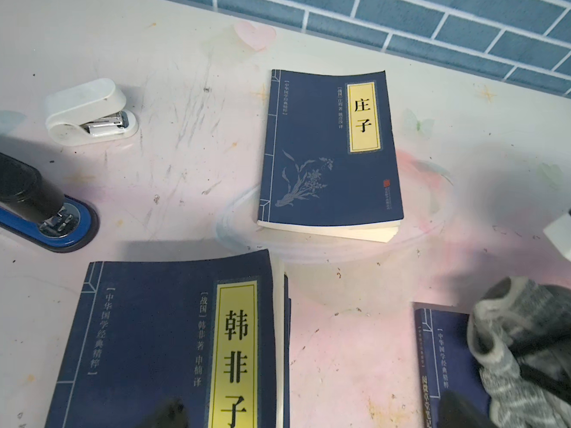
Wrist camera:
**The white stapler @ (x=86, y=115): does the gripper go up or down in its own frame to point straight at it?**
up

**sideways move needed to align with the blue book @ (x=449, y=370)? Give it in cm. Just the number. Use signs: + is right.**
11.8

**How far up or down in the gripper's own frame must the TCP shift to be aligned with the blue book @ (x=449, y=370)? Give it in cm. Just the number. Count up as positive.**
-12.2

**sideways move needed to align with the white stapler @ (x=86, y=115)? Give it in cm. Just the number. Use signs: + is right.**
-18.5

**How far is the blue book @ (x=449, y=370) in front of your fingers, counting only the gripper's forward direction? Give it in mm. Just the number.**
110

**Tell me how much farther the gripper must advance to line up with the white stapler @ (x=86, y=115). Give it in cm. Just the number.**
19.3

